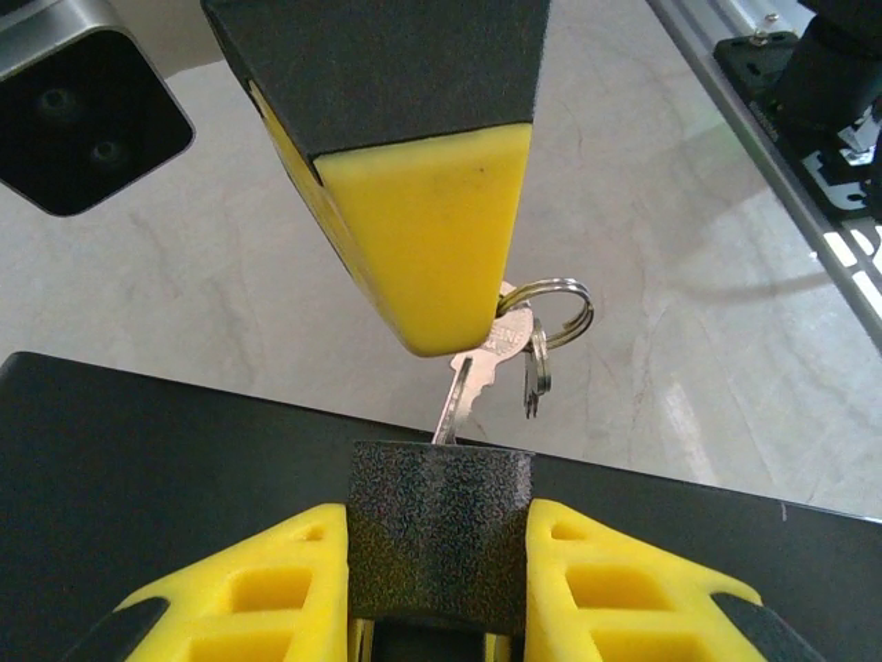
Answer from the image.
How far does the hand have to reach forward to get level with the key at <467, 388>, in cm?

1.8 cm.

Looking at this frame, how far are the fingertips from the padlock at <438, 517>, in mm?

9 mm.

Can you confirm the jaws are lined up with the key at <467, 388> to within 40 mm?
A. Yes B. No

A

